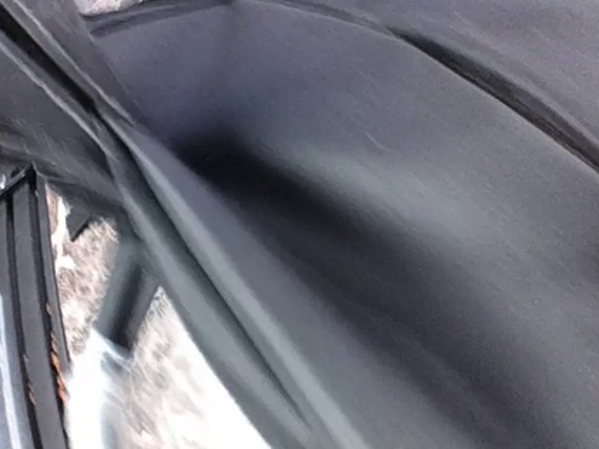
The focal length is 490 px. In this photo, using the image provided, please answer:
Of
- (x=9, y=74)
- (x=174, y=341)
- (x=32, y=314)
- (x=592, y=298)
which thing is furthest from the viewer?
(x=32, y=314)

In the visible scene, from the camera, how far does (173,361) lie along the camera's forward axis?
259 millimetres

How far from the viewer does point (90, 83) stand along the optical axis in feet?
0.290

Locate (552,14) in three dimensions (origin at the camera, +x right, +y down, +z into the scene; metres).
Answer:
(0.110, -0.093, 0.182)

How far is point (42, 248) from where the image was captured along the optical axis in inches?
13.36

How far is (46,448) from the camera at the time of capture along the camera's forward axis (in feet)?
0.854

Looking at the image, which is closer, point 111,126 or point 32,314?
point 111,126

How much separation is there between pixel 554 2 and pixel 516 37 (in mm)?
34

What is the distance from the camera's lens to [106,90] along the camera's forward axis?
0.296ft

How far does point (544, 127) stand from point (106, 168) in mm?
144

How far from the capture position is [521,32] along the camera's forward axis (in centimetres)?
18.2

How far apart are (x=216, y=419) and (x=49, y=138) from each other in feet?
0.624

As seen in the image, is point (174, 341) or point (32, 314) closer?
point (174, 341)

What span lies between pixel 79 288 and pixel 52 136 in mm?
249

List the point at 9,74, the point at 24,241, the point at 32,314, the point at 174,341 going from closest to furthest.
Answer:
the point at 9,74
the point at 174,341
the point at 32,314
the point at 24,241

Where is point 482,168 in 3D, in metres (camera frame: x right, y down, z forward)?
(0.061, -0.019, 0.154)

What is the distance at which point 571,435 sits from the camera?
118mm

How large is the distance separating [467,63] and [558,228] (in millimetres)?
77

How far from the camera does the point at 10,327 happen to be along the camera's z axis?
312mm

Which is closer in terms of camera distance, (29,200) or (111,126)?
(111,126)

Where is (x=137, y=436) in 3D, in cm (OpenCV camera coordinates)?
(-9.1, 11.8, 24.5)

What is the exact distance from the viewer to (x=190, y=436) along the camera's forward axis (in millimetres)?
236

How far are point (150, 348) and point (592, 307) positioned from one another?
0.752 feet
